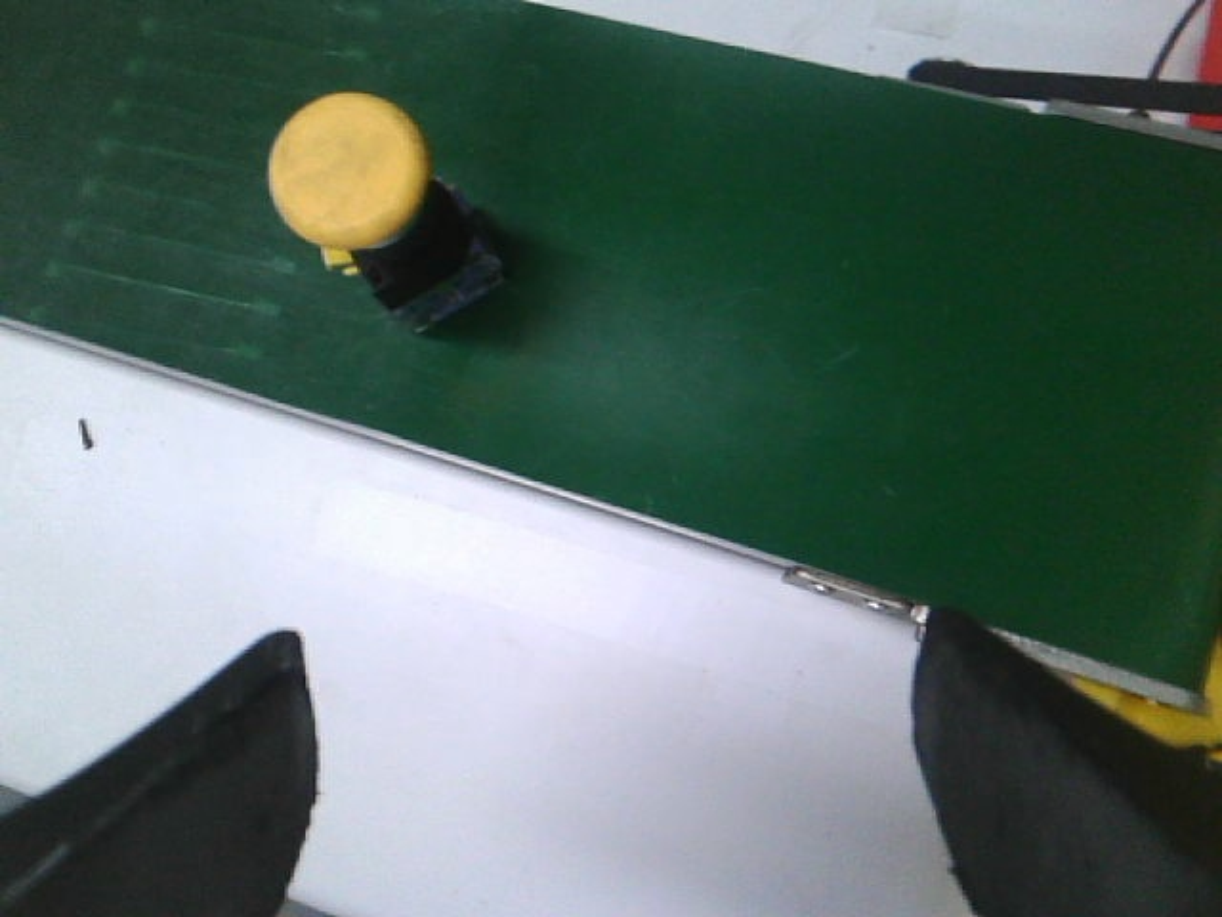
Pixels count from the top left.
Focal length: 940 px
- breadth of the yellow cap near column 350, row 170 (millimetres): 39
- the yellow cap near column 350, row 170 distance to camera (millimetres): 227
